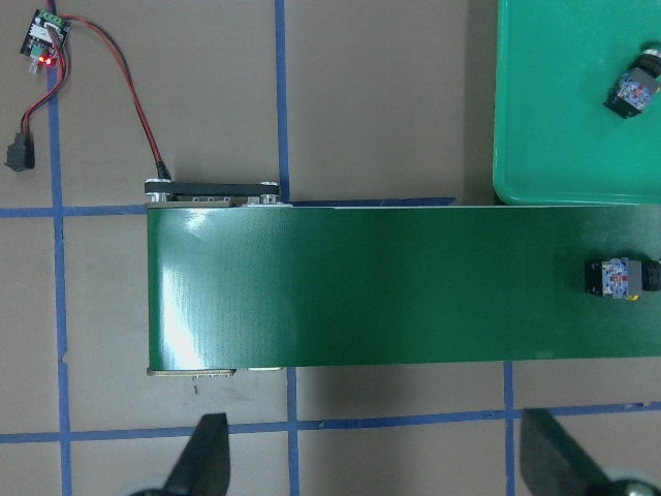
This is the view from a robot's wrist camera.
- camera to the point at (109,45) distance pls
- approximately 50.6 centimeters
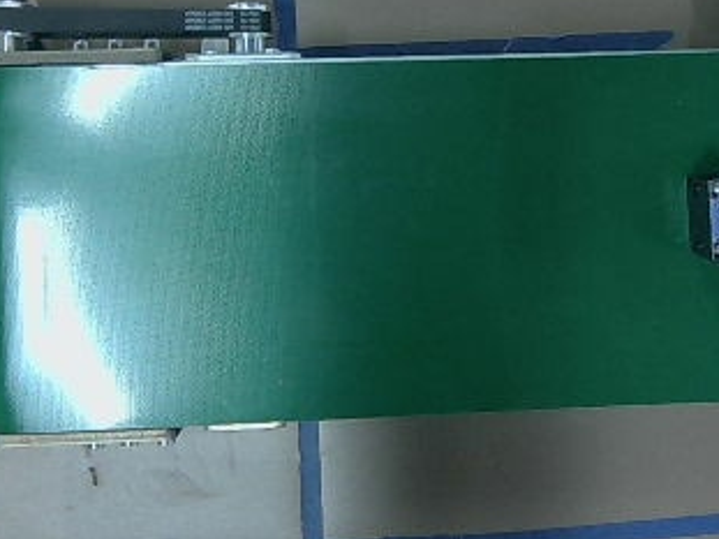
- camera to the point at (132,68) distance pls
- approximately 43.6 centimeters
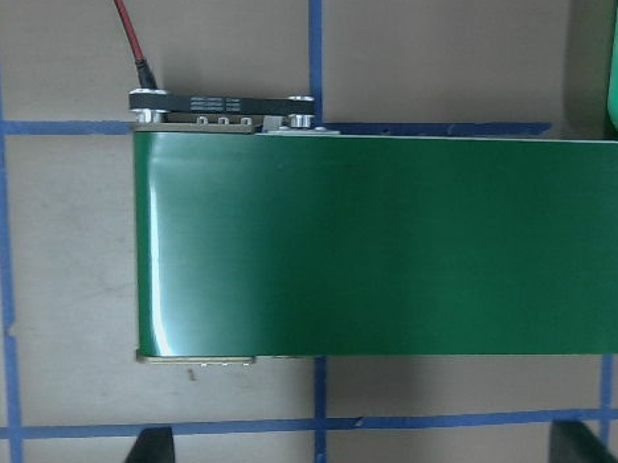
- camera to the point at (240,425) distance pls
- approximately 50.2 centimeters
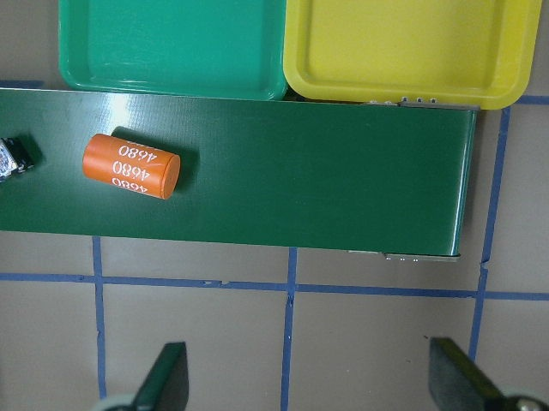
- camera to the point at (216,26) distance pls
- approximately 44.8 centimeters
